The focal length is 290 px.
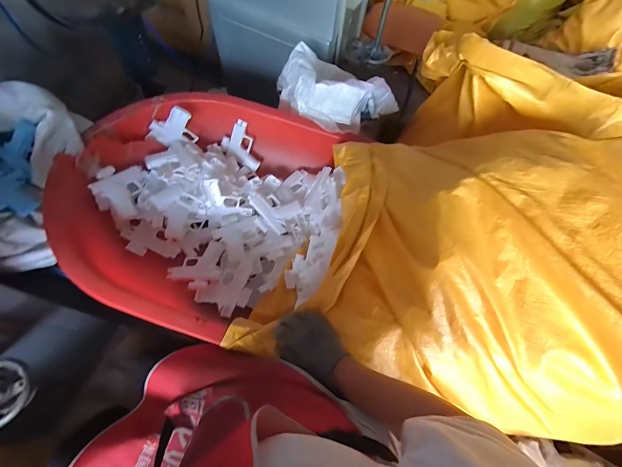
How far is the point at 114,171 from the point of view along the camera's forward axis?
73.0cm

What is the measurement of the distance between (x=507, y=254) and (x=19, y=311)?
96.0 cm

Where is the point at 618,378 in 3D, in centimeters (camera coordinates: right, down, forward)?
(42.2, 20.0, 40.3)

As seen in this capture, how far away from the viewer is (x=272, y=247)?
30.49 inches

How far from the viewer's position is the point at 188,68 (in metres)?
1.10

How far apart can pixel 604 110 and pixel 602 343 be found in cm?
47.3

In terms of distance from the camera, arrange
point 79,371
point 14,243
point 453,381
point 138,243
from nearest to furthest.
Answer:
point 453,381 < point 14,243 < point 138,243 < point 79,371

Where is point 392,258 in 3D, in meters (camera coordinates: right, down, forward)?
(0.142, 0.043, 0.510)

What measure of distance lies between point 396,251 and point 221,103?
2.296ft

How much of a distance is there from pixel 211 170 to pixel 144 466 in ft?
2.11

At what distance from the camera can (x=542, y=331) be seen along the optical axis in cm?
43.8

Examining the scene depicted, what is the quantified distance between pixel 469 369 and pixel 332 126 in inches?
24.36

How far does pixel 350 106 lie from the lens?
751 millimetres

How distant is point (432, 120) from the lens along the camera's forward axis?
0.89m

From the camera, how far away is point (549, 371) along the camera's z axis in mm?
449

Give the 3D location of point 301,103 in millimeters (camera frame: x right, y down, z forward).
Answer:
(-25, -341, 769)

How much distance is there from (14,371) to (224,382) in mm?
399

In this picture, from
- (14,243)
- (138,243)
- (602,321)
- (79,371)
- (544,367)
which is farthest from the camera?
(79,371)

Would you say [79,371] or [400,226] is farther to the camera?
[79,371]

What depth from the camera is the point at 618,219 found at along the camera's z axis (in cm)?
40.7

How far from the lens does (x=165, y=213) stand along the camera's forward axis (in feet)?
2.52

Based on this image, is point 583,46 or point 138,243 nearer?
point 138,243

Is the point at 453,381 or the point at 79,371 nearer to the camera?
the point at 453,381
